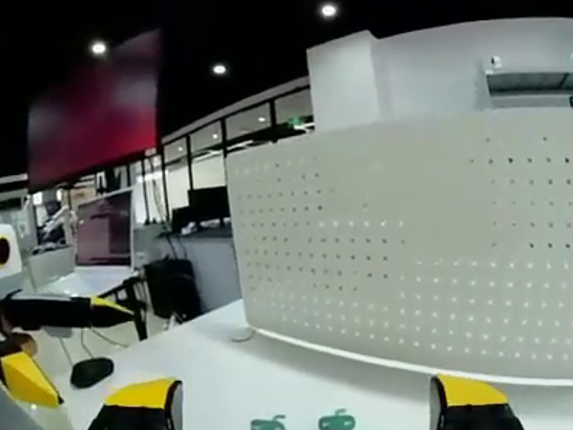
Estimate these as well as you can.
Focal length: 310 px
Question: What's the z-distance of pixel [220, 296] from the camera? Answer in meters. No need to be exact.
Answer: 2.5 m

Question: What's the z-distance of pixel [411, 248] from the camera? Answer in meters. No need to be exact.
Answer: 0.4 m

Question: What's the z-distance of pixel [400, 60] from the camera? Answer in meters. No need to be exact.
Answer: 2.6 m

